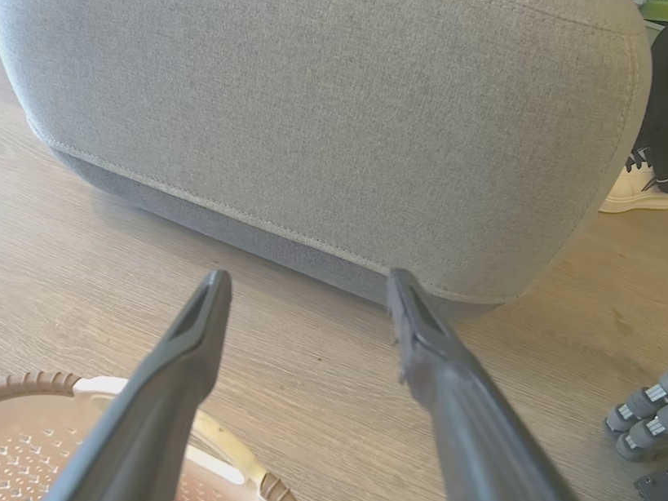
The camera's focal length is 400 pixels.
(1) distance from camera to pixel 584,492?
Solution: 37.3 centimetres
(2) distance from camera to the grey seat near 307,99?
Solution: 27.7 centimetres
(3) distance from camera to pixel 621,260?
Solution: 63.3 centimetres
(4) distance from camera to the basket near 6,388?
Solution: 20.3 centimetres
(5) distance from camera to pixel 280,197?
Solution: 34.1 centimetres
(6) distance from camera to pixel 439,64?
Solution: 24.3 centimetres
